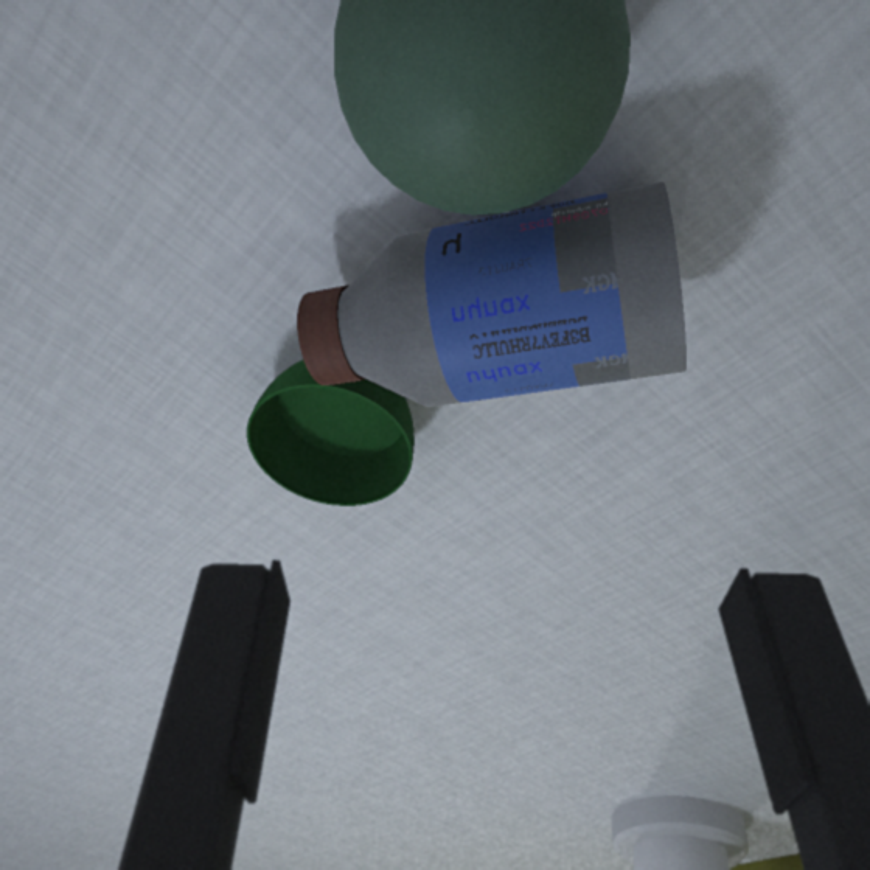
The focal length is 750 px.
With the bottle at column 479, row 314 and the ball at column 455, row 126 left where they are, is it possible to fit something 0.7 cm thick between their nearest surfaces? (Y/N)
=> Y
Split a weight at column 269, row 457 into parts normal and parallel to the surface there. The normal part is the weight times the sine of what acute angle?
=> ~5°
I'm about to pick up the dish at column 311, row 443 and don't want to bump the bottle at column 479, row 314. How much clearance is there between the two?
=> ~0.5 cm
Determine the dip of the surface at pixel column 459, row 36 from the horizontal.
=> ~23°
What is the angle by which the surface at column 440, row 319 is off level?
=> ~32°
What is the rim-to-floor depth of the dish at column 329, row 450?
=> ~2.3 cm
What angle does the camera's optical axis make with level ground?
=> ~46°
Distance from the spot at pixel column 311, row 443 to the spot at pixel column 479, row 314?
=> ~12.9 cm
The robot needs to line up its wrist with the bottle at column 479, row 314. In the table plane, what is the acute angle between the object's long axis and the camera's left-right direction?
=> ~16°
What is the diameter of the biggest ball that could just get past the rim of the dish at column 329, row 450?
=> ~6.0 cm
